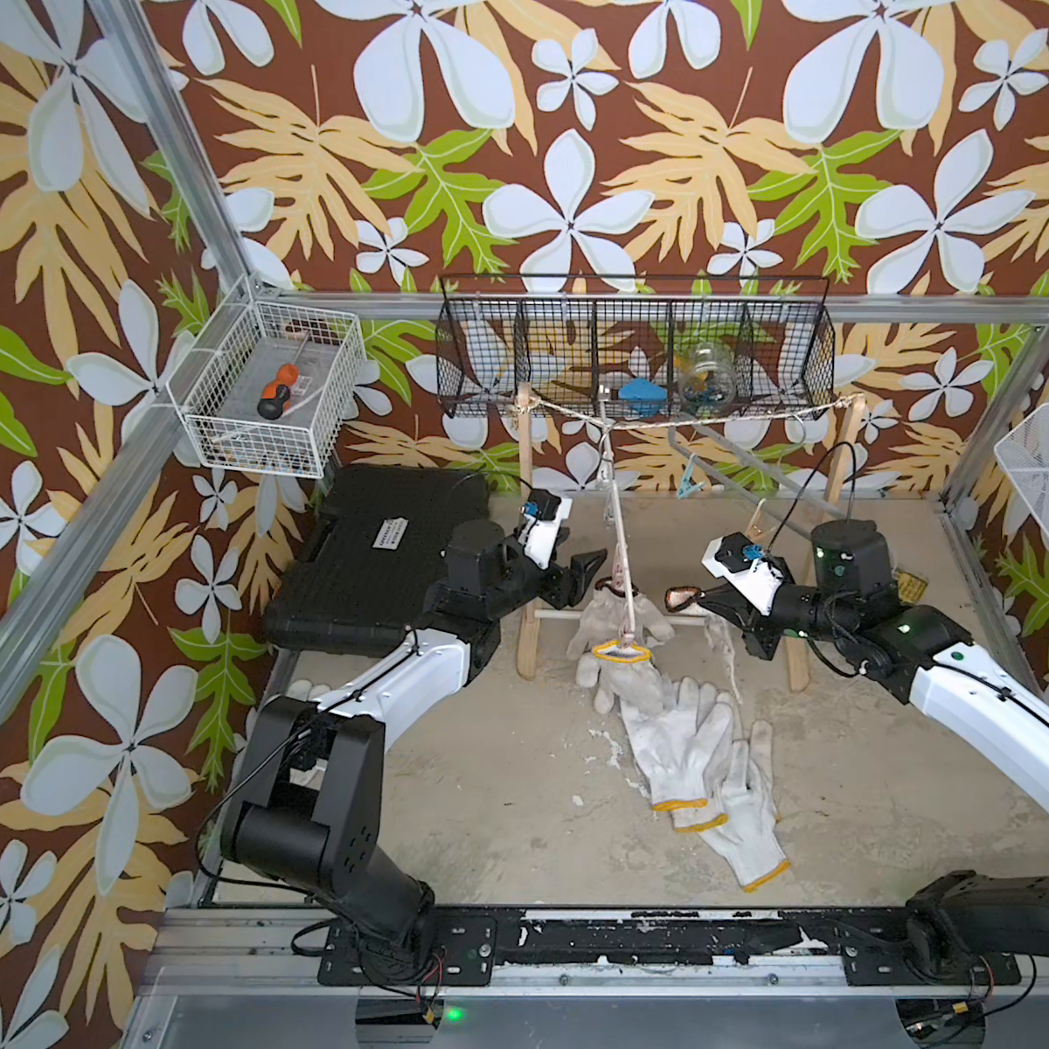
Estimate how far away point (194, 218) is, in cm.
83.9
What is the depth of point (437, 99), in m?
0.760
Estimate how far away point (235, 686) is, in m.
0.932
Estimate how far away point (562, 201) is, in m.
0.851
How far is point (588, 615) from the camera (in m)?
0.911
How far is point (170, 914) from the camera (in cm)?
78.9
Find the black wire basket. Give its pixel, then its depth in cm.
(600, 344), 99.3 cm
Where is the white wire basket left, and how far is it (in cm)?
(270, 385), 81.5 cm
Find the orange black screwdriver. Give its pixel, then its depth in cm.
(277, 396), 81.2 cm
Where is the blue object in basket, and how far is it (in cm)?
(640, 395), 95.9 cm
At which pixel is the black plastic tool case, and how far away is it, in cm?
(351, 581), 101.0 cm
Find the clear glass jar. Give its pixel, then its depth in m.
(710, 384), 0.995 m
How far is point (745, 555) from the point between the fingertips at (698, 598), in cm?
13.7
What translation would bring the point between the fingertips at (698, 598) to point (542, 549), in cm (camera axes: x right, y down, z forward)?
-18.7, -5.9, 0.7
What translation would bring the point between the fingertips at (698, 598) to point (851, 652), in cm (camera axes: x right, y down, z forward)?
11.6, 3.9, -18.2
